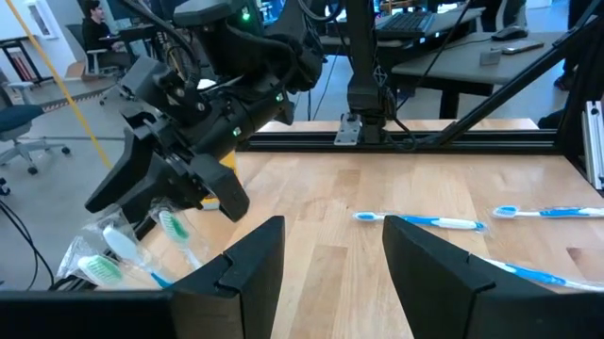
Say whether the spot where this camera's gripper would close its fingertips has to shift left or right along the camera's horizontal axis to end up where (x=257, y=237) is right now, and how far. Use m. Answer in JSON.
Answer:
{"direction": "left", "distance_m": 0.023}

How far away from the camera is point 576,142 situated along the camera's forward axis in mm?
551

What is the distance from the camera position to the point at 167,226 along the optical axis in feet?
0.81

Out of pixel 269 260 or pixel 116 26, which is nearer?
pixel 269 260

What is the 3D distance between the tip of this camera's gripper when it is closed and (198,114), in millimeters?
189

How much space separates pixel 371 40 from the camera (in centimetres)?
53.6

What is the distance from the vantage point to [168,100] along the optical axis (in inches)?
9.10

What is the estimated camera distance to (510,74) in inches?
31.35

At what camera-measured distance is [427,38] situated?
102.5cm

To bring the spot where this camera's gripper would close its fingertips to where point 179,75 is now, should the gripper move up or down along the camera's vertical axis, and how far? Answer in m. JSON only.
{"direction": "up", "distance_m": 0.094}

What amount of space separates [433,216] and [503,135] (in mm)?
301

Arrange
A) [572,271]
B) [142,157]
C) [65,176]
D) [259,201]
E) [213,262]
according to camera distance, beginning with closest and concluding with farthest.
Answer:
[213,262], [142,157], [572,271], [259,201], [65,176]

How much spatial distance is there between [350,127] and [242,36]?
503 mm

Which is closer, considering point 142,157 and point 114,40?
point 142,157

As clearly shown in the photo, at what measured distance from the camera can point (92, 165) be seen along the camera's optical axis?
9.188 feet

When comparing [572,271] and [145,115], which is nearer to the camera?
[145,115]

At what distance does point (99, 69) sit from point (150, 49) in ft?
2.79

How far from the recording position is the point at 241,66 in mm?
275

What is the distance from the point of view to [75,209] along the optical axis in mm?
2194

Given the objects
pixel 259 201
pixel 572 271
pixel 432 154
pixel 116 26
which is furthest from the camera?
pixel 116 26

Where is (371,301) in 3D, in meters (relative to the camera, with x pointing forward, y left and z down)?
(0.366, -0.080, 0.156)

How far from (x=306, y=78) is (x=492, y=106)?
41.6 cm

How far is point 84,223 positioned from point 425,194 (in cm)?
227.5

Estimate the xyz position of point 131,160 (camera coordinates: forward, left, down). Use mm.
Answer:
(270, 154, -11)

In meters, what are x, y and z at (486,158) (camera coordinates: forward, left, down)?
(0.596, -0.358, -0.027)

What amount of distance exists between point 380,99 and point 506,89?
0.22 meters

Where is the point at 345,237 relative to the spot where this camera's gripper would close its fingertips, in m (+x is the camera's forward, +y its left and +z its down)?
(0.353, -0.052, 0.080)
